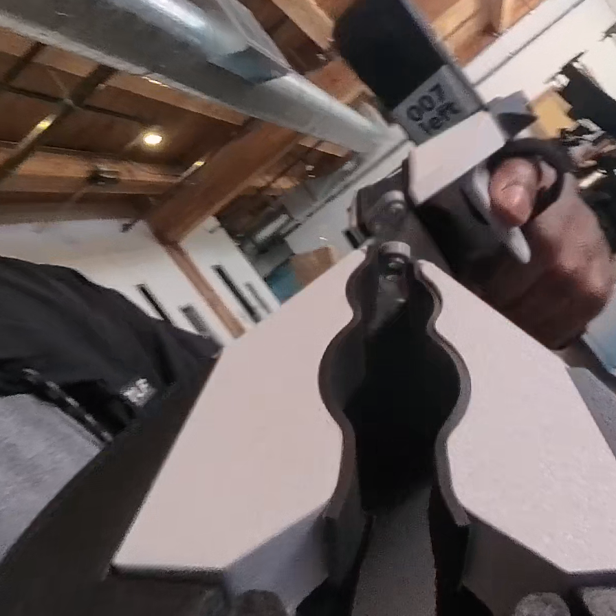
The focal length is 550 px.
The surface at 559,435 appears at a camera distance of 77 mm.
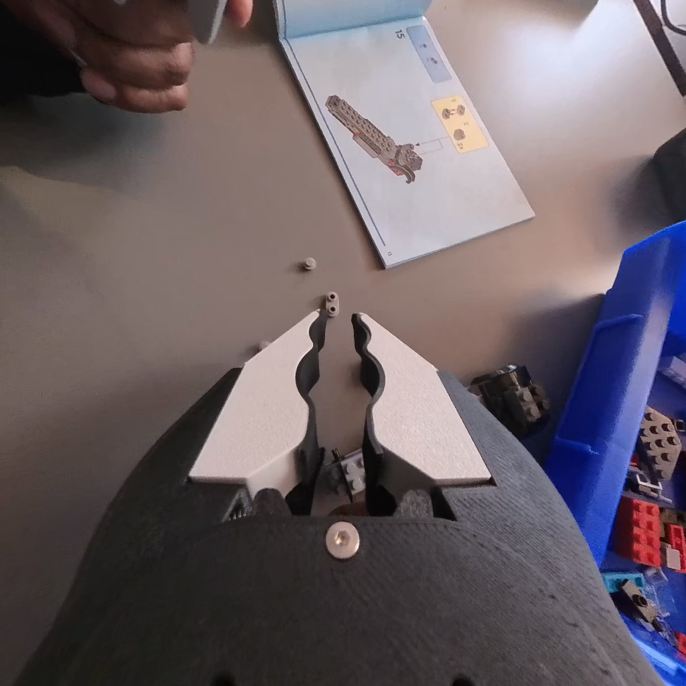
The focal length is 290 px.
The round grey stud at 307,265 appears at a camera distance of 181 mm.
